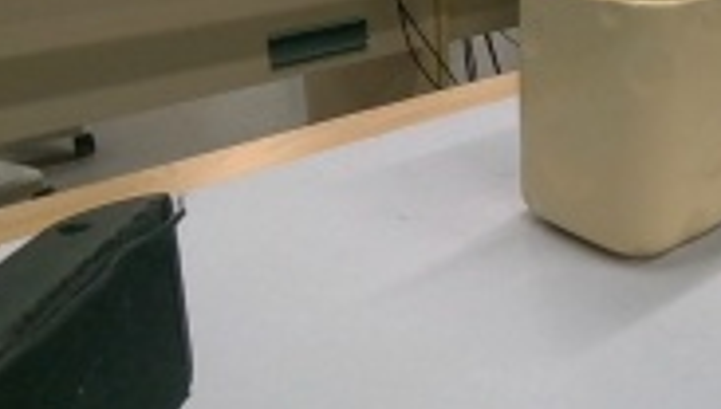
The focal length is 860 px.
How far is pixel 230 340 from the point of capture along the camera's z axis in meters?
0.323

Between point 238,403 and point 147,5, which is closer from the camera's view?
point 238,403

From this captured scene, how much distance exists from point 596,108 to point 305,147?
0.253 meters

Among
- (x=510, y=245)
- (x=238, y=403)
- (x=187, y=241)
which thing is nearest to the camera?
(x=238, y=403)

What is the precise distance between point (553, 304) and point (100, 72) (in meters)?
1.292

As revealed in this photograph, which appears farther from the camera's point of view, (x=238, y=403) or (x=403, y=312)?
(x=403, y=312)

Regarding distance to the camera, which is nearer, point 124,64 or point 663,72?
point 663,72

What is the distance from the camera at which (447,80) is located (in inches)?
70.97

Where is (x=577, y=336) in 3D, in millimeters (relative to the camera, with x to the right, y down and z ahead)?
(78, 48, 301)

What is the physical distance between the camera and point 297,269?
1.208 ft

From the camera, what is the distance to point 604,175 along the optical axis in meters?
0.331

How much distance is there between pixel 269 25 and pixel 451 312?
4.342ft

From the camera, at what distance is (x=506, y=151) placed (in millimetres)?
468

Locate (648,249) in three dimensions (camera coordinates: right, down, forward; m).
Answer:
(0.118, 0.019, 0.337)

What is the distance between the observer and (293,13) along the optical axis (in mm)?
1591

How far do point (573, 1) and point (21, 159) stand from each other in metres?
2.085

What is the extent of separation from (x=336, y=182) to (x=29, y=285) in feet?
1.211

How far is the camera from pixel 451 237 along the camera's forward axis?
380 millimetres

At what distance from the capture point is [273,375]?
300mm

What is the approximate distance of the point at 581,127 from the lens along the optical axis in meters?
0.332

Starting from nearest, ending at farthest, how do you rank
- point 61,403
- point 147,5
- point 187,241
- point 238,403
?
point 61,403 → point 238,403 → point 187,241 → point 147,5

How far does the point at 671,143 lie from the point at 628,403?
0.349 ft

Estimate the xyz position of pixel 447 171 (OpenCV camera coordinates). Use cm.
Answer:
(4.7, -1.8, 44.8)
